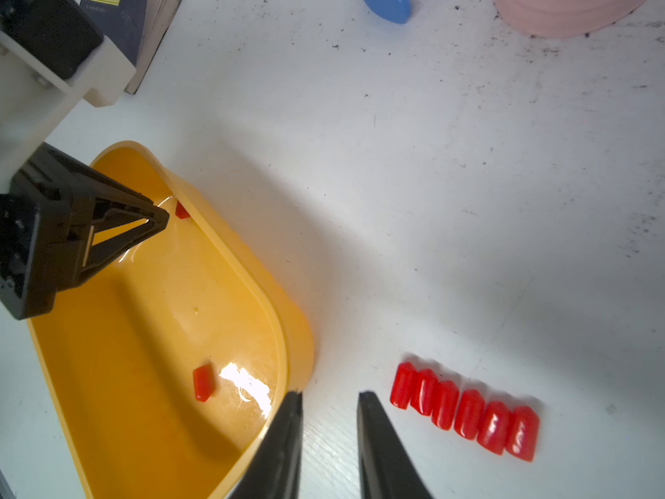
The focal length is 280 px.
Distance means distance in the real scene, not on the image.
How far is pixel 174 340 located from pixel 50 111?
176 mm

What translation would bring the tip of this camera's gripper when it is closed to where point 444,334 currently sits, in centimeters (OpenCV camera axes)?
(7.2, -0.1, 8.1)

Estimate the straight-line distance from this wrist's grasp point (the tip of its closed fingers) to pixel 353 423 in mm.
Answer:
106

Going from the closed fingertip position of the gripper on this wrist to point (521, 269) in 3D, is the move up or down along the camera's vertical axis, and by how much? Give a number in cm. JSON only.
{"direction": "up", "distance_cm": 3.9}

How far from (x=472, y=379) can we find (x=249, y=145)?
0.790 ft

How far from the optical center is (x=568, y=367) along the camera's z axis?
15.5 centimetres

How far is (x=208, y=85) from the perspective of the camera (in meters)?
0.29

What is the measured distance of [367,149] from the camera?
215mm

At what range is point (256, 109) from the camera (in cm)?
25.8

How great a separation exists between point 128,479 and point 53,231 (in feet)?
0.49

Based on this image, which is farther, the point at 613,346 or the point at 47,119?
the point at 613,346

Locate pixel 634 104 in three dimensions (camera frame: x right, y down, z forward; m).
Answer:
(0.174, -0.078, 0.166)

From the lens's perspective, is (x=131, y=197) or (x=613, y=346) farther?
(x=131, y=197)

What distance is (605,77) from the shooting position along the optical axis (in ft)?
0.57

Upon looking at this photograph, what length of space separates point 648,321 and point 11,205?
12.85 inches

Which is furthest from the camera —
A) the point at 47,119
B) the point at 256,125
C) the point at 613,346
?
the point at 256,125

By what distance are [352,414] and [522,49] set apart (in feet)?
0.83

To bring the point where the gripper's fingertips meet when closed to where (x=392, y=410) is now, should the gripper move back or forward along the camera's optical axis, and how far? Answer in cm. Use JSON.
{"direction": "forward", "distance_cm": 8.3}

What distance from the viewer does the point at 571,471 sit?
14.8 cm

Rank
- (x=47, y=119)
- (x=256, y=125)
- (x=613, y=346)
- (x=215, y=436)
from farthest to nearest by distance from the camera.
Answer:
(x=256, y=125), (x=215, y=436), (x=613, y=346), (x=47, y=119)

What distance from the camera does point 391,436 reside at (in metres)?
0.07

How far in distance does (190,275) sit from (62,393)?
0.365 ft

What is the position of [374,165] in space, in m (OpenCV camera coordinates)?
(0.031, -0.059, 0.211)

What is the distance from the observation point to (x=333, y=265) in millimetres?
207

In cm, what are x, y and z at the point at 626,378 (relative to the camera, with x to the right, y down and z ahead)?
(14.9, 6.1, 14.7)

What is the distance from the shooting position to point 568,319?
0.16 metres

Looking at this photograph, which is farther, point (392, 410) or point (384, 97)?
point (384, 97)
